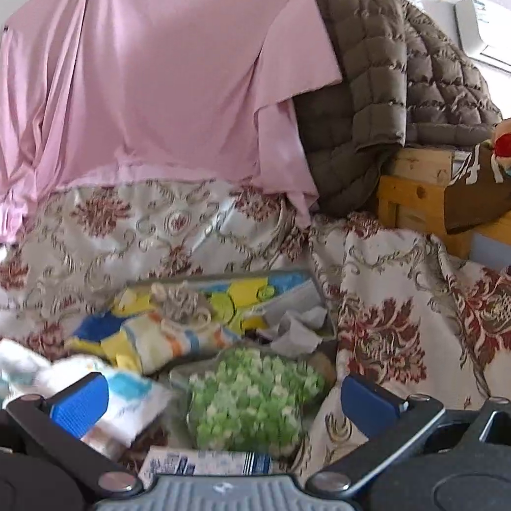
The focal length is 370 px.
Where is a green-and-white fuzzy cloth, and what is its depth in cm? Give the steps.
Location: (255, 399)
Opposite edges: (192, 394), (302, 406)
Size in pixels = √((302 - 192)² + (406 - 394)²) = 111 px
Real size ≈ 10.9 cm
Distance from the camera = focal length · real size / size in pixels = 370 · 10.9 / 111 = 36.3 cm
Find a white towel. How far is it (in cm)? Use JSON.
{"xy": [137, 408], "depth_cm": 33.4}
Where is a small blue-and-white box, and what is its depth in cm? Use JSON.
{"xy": [201, 463], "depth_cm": 29.4}
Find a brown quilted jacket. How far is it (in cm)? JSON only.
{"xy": [383, 94], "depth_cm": 64.5}
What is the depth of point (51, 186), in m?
1.040
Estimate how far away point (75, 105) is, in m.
1.034
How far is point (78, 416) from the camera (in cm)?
10.6
